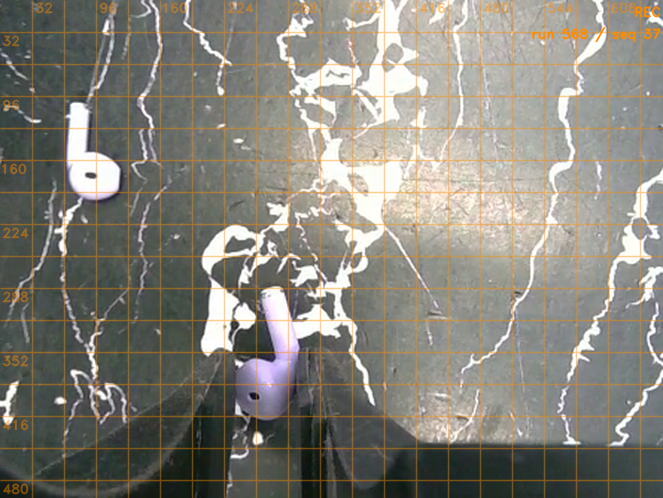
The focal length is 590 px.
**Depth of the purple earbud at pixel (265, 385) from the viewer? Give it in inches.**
5.4 inches

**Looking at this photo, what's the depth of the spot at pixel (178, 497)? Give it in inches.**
2.6 inches

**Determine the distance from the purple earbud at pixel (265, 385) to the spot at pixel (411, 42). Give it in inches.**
4.9 inches

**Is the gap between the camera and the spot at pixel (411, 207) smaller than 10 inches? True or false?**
True

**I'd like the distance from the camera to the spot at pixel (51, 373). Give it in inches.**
7.9 inches

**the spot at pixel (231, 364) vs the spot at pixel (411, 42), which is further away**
The spot at pixel (411, 42)

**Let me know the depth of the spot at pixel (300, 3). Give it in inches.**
7.9 inches

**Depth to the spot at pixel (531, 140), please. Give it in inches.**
7.9 inches

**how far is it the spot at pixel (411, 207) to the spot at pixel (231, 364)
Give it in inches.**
3.6 inches

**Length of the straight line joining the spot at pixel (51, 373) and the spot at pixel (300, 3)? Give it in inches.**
6.1 inches

